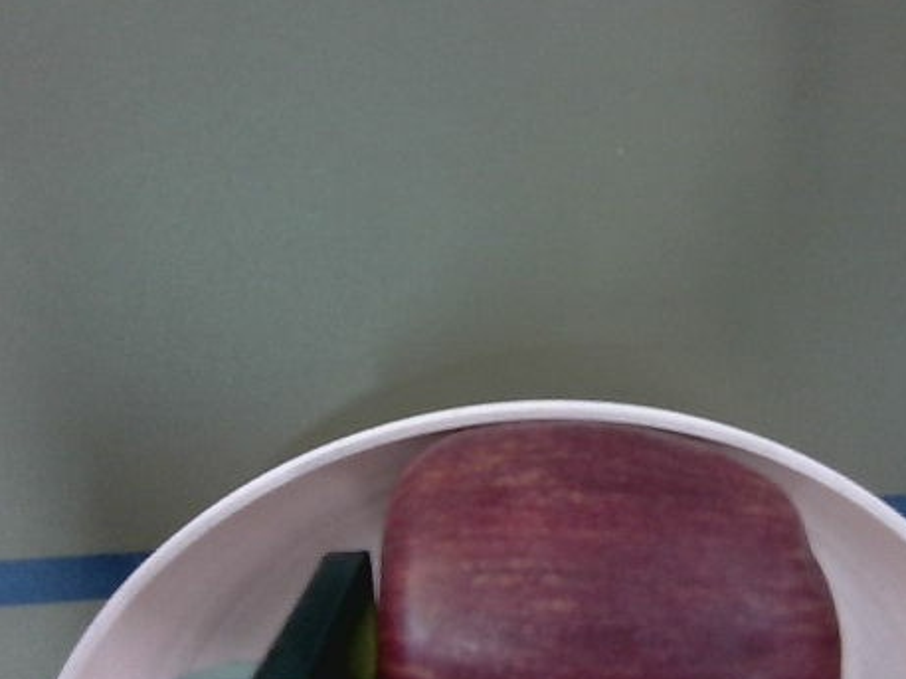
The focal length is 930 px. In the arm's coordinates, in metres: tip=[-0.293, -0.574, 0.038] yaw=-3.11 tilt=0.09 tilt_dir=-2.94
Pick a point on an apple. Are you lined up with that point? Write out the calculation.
Apple: pixel (606, 634)
Where the gripper would land: (650, 577)
Offset right in the image ≈ -0.011 m
Offset up in the image ≈ 0.007 m, after correcting for the viewing angle (in raw pixels, the point is below the landing spot)
Image right, in the arm's axes = (cos(yaw), sin(yaw)) = (cos(-3.11), sin(-3.11)) = (-1.000, -0.032)
Image up, in the arm's axes = (-sin(yaw), cos(yaw)) = (0.032, -1.000)
Move = offset right × image right + offset up × image up = -0.011 × (-1.000, -0.032) + 0.007 × (0.032, -1.000) = (0.011, -0.007) m
Target = tip + move = (-0.293, -0.574) + (0.011, -0.007) = (-0.282, -0.581) m
Length of the move = √(0.011² + (-0.007)²) = 0.013 m
Lined up (within 0.02 m)? 0.013 < 0.02, so yes
